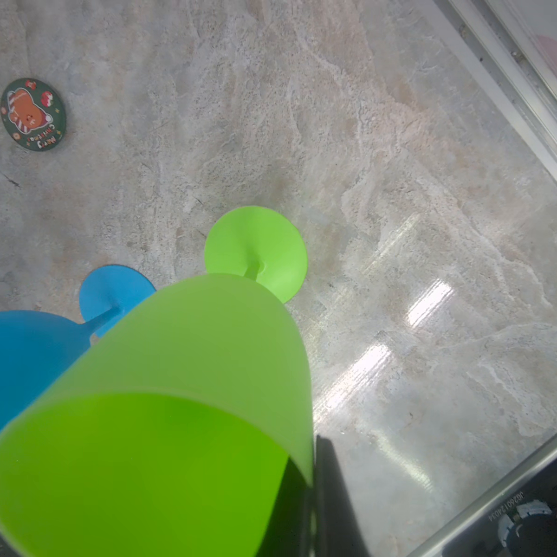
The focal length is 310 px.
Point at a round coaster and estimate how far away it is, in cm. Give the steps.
Position in the image: (34, 113)
Endpoints: (1, 118), (65, 110)
Span in the image = √((65 − 1)² + (118 − 110)²) = 64 px
Real span ≈ 5.0 cm
Distance = focal length × real span ÷ span in the image = 310 × 5.0 ÷ 64 = 24.2 cm
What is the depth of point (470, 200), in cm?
27.0
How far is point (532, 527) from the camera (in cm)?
32.1
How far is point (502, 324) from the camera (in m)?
0.300
